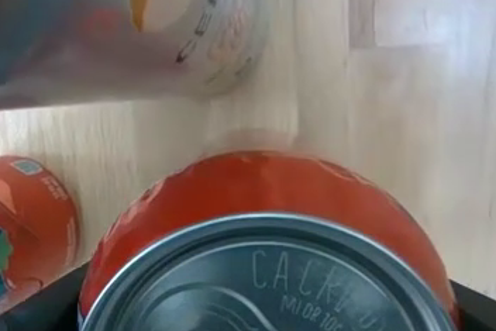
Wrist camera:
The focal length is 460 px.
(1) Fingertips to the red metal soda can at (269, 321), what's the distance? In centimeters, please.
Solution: 3.7 cm
